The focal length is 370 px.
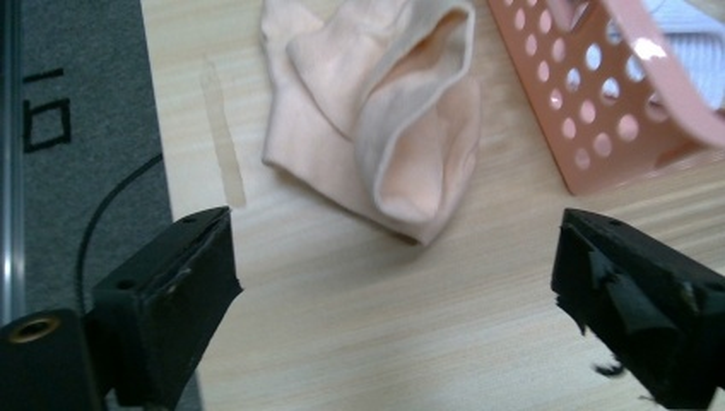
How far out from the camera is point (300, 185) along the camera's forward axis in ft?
0.608

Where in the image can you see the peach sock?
[385,120]

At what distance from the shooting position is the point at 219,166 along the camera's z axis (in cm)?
18.8

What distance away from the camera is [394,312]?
0.171 m

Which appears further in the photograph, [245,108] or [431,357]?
[245,108]

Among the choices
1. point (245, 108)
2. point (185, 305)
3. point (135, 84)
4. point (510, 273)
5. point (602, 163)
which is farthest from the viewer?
point (135, 84)

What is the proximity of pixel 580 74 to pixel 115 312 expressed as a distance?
0.170 metres

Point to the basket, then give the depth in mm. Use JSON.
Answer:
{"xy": [601, 95], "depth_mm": 139}

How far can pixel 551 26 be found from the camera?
157mm

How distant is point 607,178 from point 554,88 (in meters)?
0.047

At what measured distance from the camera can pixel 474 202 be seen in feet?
0.597

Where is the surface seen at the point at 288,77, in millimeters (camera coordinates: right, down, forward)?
(-38, -65, 189)

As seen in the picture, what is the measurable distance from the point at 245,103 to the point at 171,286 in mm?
149

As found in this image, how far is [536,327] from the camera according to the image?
0.550ft

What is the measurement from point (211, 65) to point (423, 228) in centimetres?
14.4

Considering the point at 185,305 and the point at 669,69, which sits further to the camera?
the point at 669,69

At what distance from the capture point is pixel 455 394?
0.162 metres

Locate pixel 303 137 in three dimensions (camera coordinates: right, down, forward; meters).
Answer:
(-0.028, -0.033, 0.178)

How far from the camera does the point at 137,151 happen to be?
87.1cm
